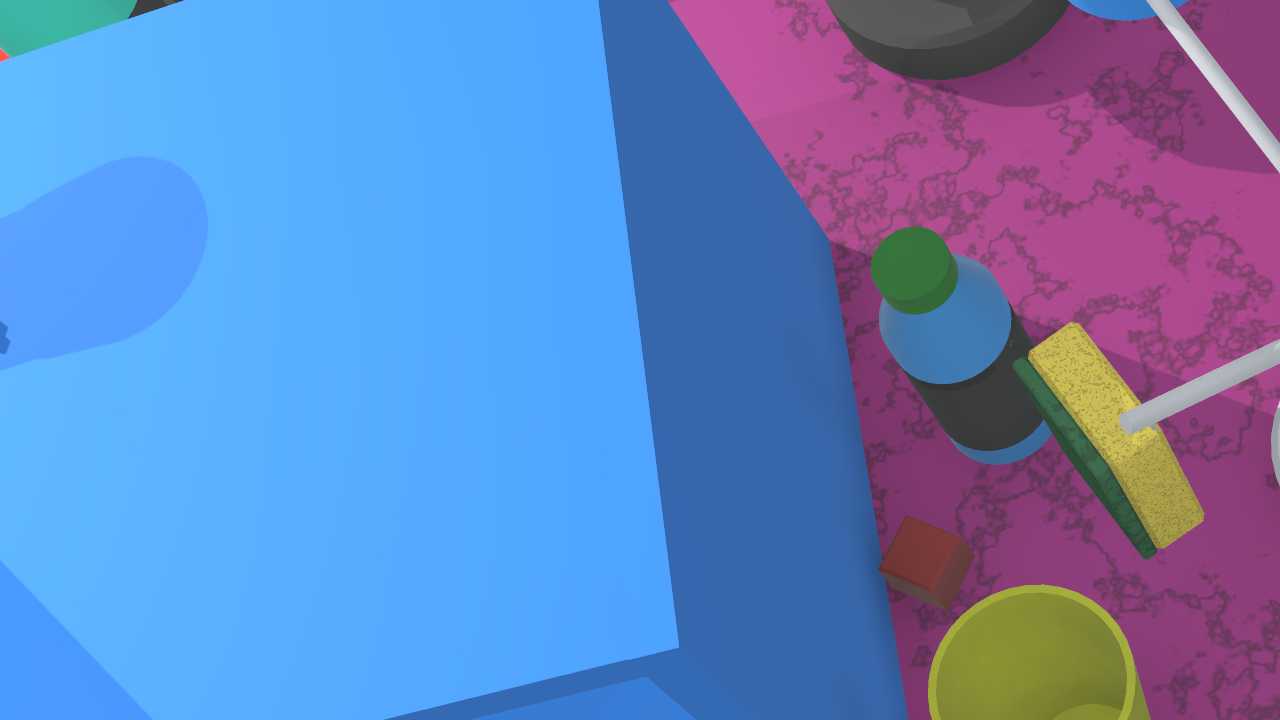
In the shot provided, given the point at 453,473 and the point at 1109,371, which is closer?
the point at 453,473

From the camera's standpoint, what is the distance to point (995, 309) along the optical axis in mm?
1031

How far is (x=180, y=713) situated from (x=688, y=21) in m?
0.51

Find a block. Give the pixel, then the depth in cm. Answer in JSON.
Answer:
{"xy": [926, 562], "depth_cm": 108.2}

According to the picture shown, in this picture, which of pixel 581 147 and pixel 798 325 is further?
pixel 798 325

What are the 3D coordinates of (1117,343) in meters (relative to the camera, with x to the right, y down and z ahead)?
(0.195, -0.007, 1.119)

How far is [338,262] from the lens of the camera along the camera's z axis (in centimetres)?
91.7

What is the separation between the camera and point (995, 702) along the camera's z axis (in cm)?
102.2

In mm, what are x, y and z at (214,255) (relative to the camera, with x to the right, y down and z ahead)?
(-146, -36, 938)

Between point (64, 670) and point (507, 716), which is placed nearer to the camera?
point (64, 670)

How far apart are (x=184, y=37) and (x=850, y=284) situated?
0.33 m

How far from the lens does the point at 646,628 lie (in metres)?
0.82

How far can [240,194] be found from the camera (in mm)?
945

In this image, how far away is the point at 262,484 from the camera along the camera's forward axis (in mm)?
891

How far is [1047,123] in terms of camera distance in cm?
117.3

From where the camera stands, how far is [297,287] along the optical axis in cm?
91.9

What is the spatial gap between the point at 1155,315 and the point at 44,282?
448 mm

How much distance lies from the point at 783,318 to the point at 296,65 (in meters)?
0.22
